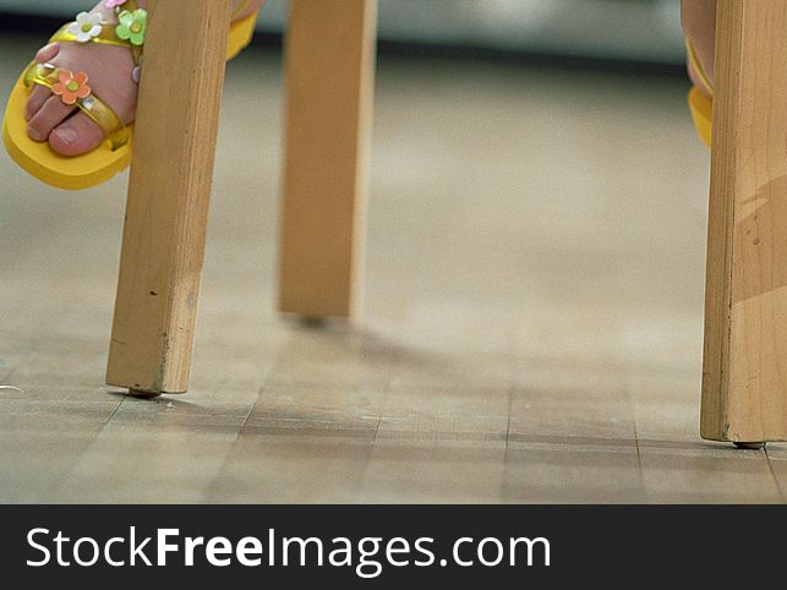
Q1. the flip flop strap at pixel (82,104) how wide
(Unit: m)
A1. 0.010 meters

